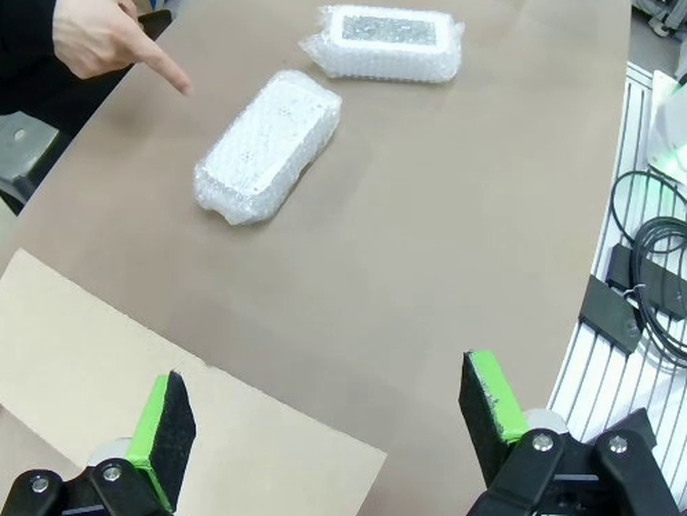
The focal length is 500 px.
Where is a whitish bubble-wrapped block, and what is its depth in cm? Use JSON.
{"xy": [244, 178], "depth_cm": 46.8}
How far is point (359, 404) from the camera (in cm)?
43.1
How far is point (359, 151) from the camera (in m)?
0.533
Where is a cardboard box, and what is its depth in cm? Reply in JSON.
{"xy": [51, 375], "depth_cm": 34.3}
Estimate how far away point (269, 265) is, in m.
0.487
